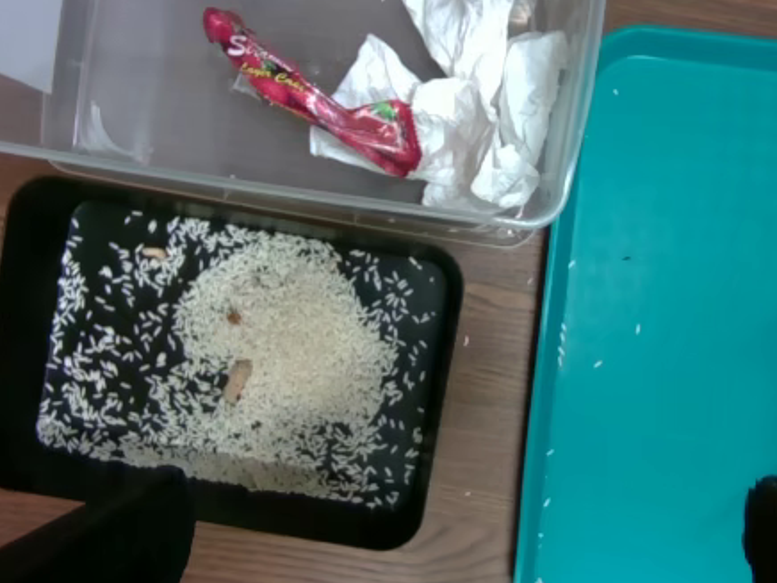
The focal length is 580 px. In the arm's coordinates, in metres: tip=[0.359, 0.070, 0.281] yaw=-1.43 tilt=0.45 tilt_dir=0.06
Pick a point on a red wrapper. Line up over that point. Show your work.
Red wrapper: pixel (319, 104)
Where the gripper would land: (455, 343)
Error right in the picture: about -0.079 m
Error up in the picture: about 0.140 m
Picture right, in the arm's axes = (cos(yaw), sin(yaw)) = (cos(-1.43), sin(-1.43)) = (0.140, -0.990)
Picture up, in the arm's axes = (-sin(yaw), cos(yaw)) = (0.990, 0.140)
Move = error right * picture right + error up * picture up = -0.079 * (0.140, -0.990) + 0.140 * (0.990, 0.140) = (0.128, 0.098) m
New position = tip + move = (0.359, 0.070) + (0.128, 0.098) = (0.487, 0.168) m
Length of the move = sqrt(0.128^2 + 0.098^2) = 0.161 m
Lined up before the move (within 0.02 m)? 0.161 >= 0.02, so no
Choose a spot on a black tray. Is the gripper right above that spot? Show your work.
Black tray: pixel (433, 416)
Where the gripper would land: (455, 343)
Error right in the picture: about -0.014 m
Error up in the picture: about -0.048 m
Picture right, in the arm's axes = (cos(yaw), sin(yaw)) = (cos(-1.43), sin(-1.43)) = (0.140, -0.990)
Picture up, in the arm's axes = (-sin(yaw), cos(yaw)) = (0.990, 0.140)
Move = error right * picture right + error up * picture up = -0.014 * (0.140, -0.990) + (-0.048) * (0.990, 0.140) = (-0.049, 0.007) m
New position = tip + move = (0.359, 0.070) + (-0.049, 0.007) = (0.310, 0.077) m
Length of the move = sqrt((-0.049)^2 + 0.007^2) = 0.049 m
Lined up (within 0.02 m)? 0.049 >= 0.02, so no
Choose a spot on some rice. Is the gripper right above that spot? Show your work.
Rice: pixel (273, 357)
Where the gripper would land: (455, 343)
Error right in the picture: about -0.118 m
Error up in the picture: about -0.010 m
Picture right, in the arm's axes = (cos(yaw), sin(yaw)) = (cos(-1.43), sin(-1.43)) = (0.140, -0.990)
Picture up, in the arm's axes = (-sin(yaw), cos(yaw)) = (0.990, 0.140)
Move = error right * picture right + error up * picture up = -0.118 * (0.140, -0.990) + (-0.010) * (0.990, 0.140) = (-0.026, 0.115) m
New position = tip + move = (0.359, 0.070) + (-0.026, 0.115) = (0.333, 0.185) m
Length of the move = sqrt((-0.026)^2 + 0.115^2) = 0.118 m
Lined up (within 0.02 m)? 0.118 >= 0.02, so no
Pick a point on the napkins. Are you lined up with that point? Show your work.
Napkins: pixel (471, 95)
Where the gripper would land: (455, 343)
Error right in the picture: about 0.008 m
Error up in the picture: about 0.147 m
Picture right, in the arm's axes = (cos(yaw), sin(yaw)) = (cos(-1.43), sin(-1.43)) = (0.140, -0.990)
Picture up, in the arm's axes = (-sin(yaw), cos(yaw)) = (0.990, 0.140)
Move = error right * picture right + error up * picture up = 0.008 * (0.140, -0.990) + 0.147 * (0.990, 0.140) = (0.147, 0.013) m
New position = tip + move = (0.359, 0.070) + (0.147, 0.013) = (0.506, 0.083) m
Length of the move = sqrt(0.147^2 + 0.013^2) = 0.148 m
Lined up (within 0.02 m)? 0.148 >= 0.02, so no
